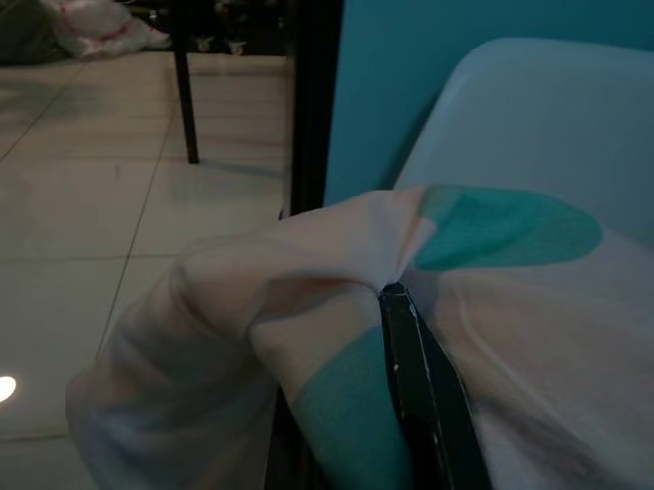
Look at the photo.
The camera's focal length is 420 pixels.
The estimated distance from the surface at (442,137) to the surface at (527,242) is 24.2 cm.
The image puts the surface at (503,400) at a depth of 7.4 cm.
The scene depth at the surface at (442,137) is 33.7 cm.
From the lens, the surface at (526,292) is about 9.7 cm away.
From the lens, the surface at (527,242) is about 11.3 cm away.
